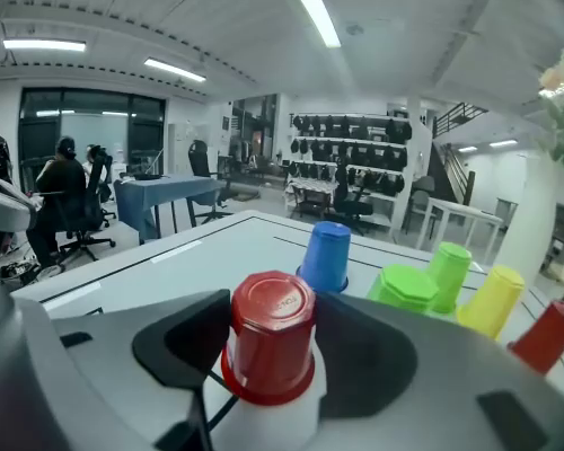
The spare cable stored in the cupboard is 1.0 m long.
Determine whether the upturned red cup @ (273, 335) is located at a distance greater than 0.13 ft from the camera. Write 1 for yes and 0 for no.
1

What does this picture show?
A gripper is around an upside-down red cup on a white table with other colourful cups, in a large room with desks, chairs, shelves and people in the background.

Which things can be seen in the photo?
There are red, blue, green and yellow cups, a white table, gripper fingers, office chairs, a desk with a blue covering, shelves, seated people, ceiling lights and a staircase.

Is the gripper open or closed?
The gripper is partly open, with its fingers on either side of a red cup.

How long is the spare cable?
1.0 m

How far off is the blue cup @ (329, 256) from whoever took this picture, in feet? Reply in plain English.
0.7 ft or so.

